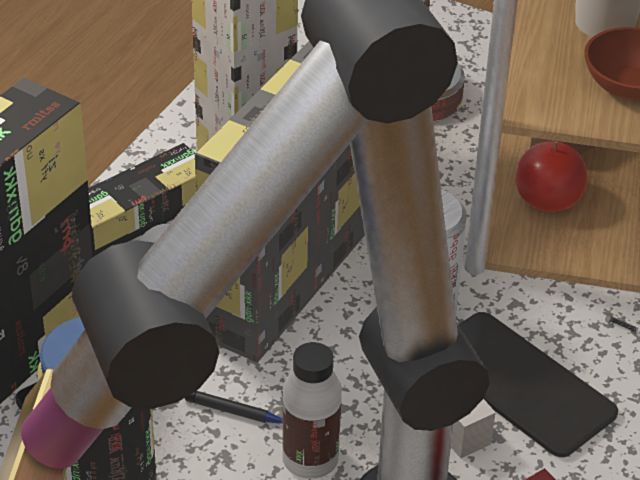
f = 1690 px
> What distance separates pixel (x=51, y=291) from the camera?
1.36 meters.
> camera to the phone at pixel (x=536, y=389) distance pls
Maybe 1.38 meters.
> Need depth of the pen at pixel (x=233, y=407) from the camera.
About 1.35 meters from the camera.
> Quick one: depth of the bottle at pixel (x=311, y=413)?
The depth is 1.26 meters.
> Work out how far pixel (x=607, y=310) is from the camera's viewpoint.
It's 1.46 meters away.
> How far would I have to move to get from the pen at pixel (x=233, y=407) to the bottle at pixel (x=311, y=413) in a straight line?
The distance is about 0.11 meters.
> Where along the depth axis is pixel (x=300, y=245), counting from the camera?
Maybe 1.39 meters.
